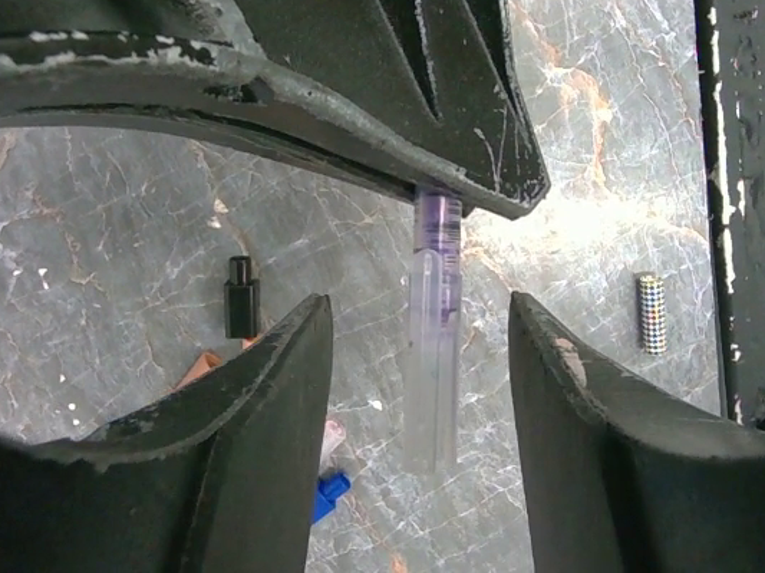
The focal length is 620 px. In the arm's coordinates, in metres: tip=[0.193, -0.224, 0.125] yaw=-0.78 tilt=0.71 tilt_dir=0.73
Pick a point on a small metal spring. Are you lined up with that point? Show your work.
Small metal spring: pixel (652, 299)
Going straight down, the gripper lands at: (419, 307)
Offset right in the picture ≈ 0.107 m
Offset up in the picture ≈ -0.034 m
Picture right, in the arm's axes = (cos(yaw), sin(yaw)) = (cos(-0.78), sin(-0.78)) = (0.711, -0.703)
Picture up, in the arm's axes = (-sin(yaw), cos(yaw)) = (0.703, 0.711)
Move = offset right × picture right + offset up × picture up = 0.107 × (0.711, -0.703) + (-0.034) × (0.703, 0.711) = (0.052, -0.099) m
Target = tip + move = (0.193, -0.224) + (0.052, -0.099) = (0.245, -0.323) m
Distance to move = √(0.052² + (-0.099)²) = 0.112 m
Lined up (within 0.02 m)? 0.112 ≥ 0.02, so no
